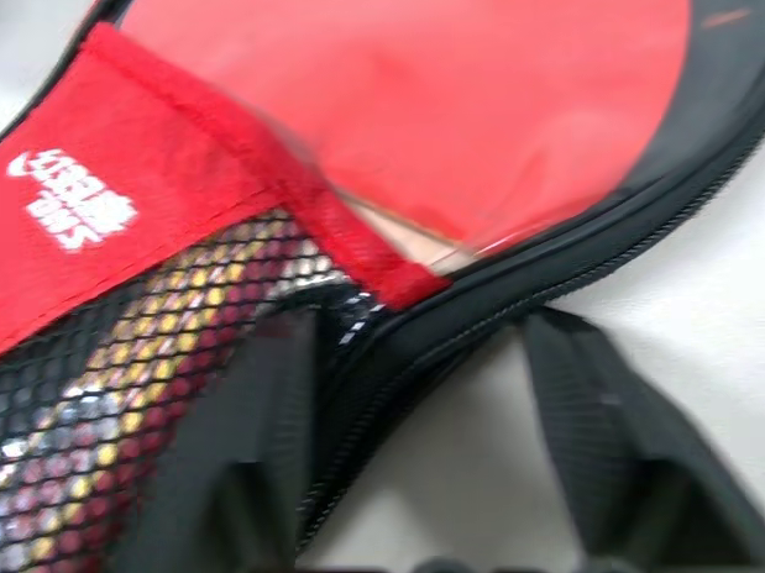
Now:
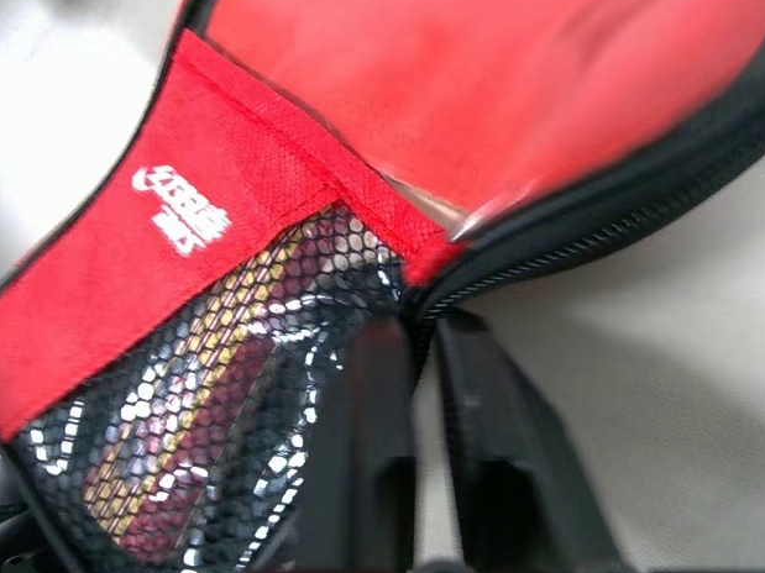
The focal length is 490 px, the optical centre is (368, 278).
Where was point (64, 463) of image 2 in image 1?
out of view
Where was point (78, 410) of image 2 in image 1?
out of view
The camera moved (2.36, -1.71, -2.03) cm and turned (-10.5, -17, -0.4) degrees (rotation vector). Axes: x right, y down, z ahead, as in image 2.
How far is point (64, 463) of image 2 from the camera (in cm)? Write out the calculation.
In image 1: out of view, so can't triangulate
Depth by eye ~ 12.4 cm
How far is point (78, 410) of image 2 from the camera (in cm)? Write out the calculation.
In image 1: out of view, so can't triangulate
Depth by eye ~ 12.6 cm
